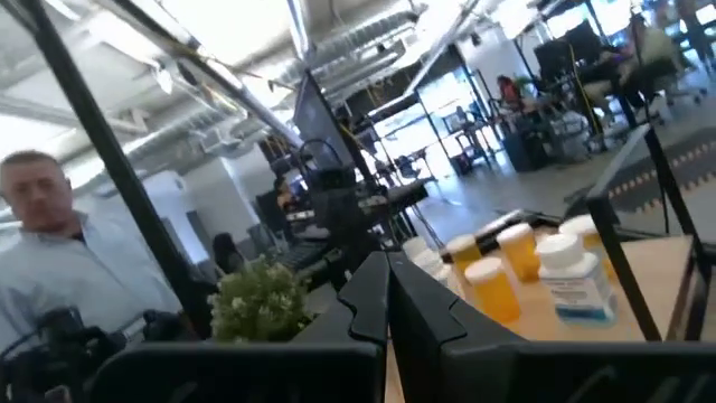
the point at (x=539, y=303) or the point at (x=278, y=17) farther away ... the point at (x=278, y=17)
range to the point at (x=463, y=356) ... 0.05m
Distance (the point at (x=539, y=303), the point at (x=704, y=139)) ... 3.73m
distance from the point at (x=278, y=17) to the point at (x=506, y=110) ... 2.89m
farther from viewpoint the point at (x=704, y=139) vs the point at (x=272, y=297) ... the point at (x=704, y=139)
